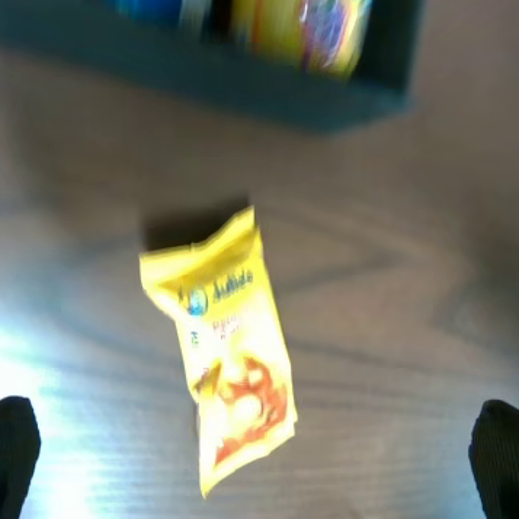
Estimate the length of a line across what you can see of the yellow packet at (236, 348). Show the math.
Real size ≈ 4.9 cm
Edges: (185, 363), (281, 336)
Apparent size = √((281 - 185)² + (363 - 336)²) = 100 px
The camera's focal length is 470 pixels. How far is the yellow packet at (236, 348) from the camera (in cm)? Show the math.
Distance = focal length × real size / apparent size = 470 × 4.9 / 100 = 23.0 cm
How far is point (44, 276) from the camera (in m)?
0.216
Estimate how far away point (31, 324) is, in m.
0.216
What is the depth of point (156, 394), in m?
0.239
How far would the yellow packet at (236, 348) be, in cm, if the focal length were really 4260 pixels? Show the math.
Distance = focal length × real size / apparent size = 4260 × 4.9 / 100 = 208.7 cm
